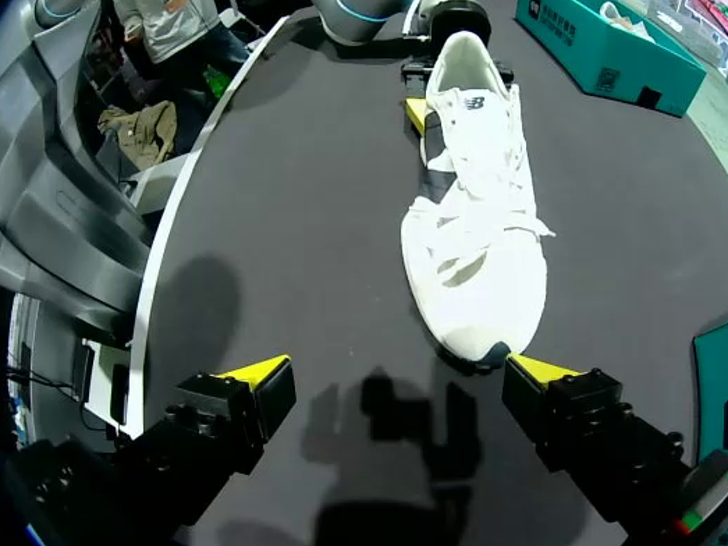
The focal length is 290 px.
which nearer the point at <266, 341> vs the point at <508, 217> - the point at <508, 217>
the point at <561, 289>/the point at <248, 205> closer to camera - the point at <561, 289>
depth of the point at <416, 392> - 8 in
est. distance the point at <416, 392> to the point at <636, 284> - 9 in
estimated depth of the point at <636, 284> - 8 in
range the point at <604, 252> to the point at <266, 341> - 13 in
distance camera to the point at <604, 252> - 9 in
